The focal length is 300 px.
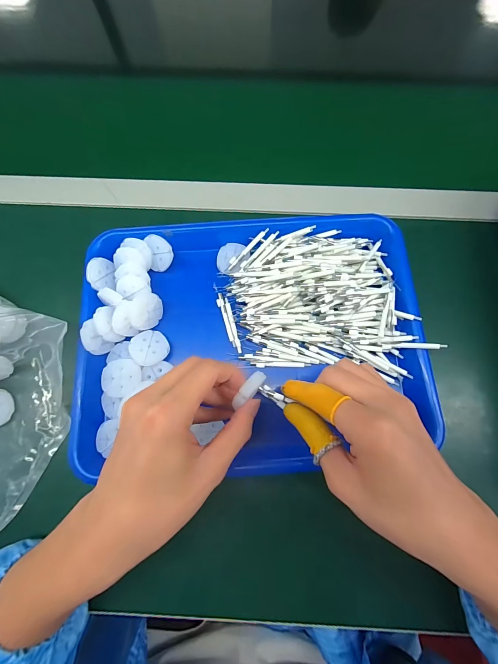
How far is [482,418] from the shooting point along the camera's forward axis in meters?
0.291

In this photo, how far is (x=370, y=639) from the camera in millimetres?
306

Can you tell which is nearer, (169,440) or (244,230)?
(169,440)

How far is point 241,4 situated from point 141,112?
4.988 ft

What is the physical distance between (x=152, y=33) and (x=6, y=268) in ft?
6.457

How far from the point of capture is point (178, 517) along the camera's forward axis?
190 mm

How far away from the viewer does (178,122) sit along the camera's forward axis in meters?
0.672

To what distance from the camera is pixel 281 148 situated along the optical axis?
2.480 feet

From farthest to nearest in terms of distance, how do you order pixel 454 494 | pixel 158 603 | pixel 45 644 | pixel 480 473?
pixel 480 473, pixel 158 603, pixel 45 644, pixel 454 494

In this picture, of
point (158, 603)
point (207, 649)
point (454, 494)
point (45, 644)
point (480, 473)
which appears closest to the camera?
point (454, 494)

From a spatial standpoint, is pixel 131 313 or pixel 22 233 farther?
pixel 22 233

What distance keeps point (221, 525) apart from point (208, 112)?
2.639 feet

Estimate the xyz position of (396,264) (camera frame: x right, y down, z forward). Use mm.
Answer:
(155, -71, 306)

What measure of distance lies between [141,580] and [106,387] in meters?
0.169

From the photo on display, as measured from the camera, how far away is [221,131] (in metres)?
0.712

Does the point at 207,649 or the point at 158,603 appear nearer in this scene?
the point at 158,603

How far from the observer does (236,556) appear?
10.10 inches

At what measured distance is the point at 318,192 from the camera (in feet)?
1.126

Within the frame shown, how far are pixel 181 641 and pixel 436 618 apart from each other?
275 mm

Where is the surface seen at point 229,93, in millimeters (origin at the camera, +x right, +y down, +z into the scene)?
(-44, -559, 678)

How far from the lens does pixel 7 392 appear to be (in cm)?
30.2

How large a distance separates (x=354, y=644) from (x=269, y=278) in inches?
14.70

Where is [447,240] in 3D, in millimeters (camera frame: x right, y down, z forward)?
(232, -107, 338)
